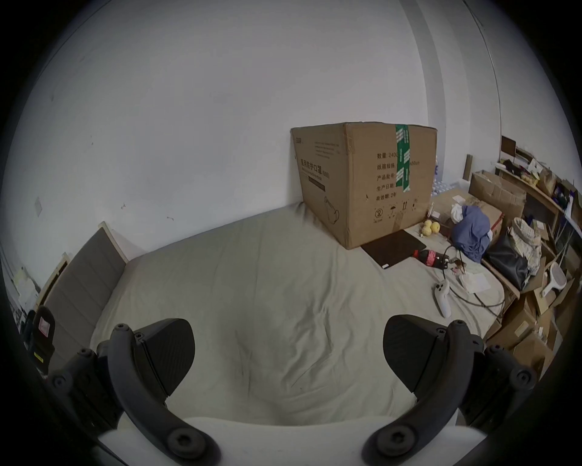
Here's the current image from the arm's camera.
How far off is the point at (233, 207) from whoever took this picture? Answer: 110 cm.
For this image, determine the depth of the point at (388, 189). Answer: 60 cm.
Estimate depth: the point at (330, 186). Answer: 71 cm.
